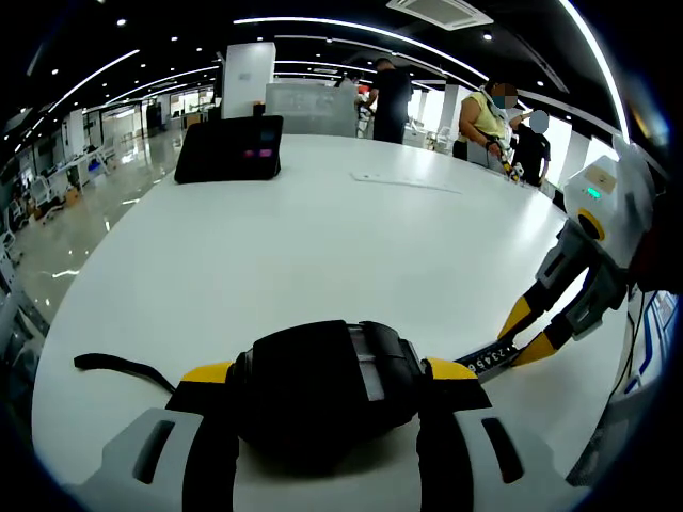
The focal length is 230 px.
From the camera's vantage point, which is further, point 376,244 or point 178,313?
point 376,244

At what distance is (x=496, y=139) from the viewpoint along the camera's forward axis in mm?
1079

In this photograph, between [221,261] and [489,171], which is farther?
[489,171]

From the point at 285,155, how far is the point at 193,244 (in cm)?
44.2

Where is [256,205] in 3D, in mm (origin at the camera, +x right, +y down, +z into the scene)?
(-122, -83, 322)

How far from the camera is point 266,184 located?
391mm

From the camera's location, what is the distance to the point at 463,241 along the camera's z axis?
0.316m

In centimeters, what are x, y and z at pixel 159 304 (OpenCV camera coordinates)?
(-16.6, 4.2, 16.0)

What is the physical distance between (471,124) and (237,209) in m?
1.522

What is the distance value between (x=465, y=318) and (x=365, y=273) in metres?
0.115

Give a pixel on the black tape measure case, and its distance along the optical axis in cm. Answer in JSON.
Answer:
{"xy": [321, 389], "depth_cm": 6.4}

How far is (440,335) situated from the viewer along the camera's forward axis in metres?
0.177

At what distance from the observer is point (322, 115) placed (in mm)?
964

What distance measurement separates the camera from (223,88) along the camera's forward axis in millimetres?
2909

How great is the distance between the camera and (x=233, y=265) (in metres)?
0.215

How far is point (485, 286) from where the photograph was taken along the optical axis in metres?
0.236

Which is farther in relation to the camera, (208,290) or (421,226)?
(421,226)

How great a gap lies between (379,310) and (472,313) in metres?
0.104
